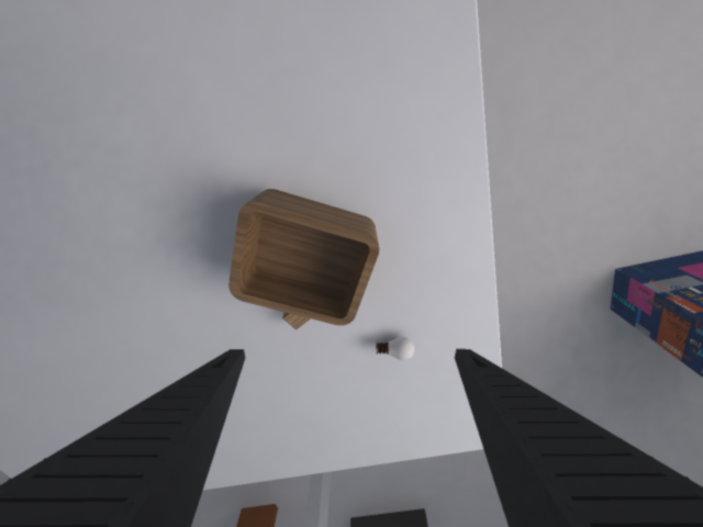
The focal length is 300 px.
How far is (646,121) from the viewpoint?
964 millimetres

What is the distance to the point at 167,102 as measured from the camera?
0.249 metres

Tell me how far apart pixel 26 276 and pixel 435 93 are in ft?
1.491

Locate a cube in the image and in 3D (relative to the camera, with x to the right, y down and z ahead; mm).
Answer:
[294,320], at (-60, 60, 317)

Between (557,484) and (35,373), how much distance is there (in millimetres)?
564

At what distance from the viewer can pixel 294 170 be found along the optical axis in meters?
0.271

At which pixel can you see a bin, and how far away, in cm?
(302, 257), 30.5 cm

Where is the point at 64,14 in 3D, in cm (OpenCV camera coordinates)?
(-21.7, -18.8, 22.5)

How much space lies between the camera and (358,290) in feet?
0.868

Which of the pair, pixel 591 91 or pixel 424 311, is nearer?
pixel 424 311

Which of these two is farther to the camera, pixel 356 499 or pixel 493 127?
pixel 356 499

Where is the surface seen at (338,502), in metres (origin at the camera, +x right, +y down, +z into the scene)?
(-0.082, 1.560, 1.941)

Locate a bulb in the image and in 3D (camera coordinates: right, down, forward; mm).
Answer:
[397, 348], at (51, 95, 331)

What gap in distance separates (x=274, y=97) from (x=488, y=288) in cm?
27.8

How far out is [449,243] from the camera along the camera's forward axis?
29.9 centimetres

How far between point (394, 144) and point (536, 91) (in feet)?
3.175

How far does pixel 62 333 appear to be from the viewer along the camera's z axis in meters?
0.356

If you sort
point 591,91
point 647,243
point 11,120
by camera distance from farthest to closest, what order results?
point 647,243 → point 591,91 → point 11,120

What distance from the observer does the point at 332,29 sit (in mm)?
226

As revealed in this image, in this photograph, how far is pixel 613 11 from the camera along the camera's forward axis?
2.775 ft
